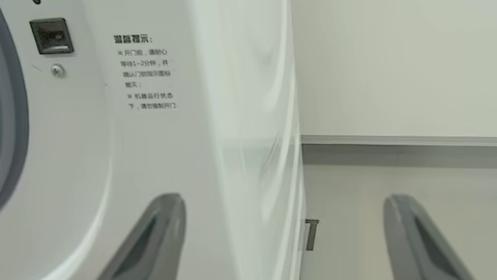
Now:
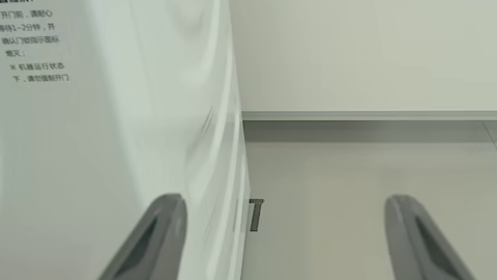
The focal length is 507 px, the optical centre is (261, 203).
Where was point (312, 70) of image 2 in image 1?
[369, 96]
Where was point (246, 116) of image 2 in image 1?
[309, 139]
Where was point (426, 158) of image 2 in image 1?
[481, 183]
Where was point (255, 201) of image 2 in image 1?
[310, 221]
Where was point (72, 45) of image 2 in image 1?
[181, 78]
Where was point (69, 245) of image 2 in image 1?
hidden
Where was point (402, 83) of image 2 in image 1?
[458, 109]
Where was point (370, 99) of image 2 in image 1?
[426, 124]
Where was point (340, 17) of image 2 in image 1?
[398, 46]
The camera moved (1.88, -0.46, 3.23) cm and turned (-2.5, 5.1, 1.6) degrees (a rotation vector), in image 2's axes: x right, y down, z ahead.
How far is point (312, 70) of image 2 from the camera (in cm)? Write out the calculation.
Match in image 1: (369, 96)
Lens distortion: small
Without the rotation = (369, 96) rotated by (2.5, -5.1, -1.6) degrees = (320, 72)
Parallax in x = 320 - 312 = 8 px, too small to triangulate
Depth by eye ≈ 83.2 cm
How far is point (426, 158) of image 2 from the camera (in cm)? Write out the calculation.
Match in image 1: (481, 183)
Lens distortion: small
Without the rotation = (481, 183) rotated by (2.5, -5.1, -1.6) degrees = (429, 156)
Parallax in x = 429 - 426 = 3 px, too small to triangulate
Depth by eye ≈ 88.4 cm
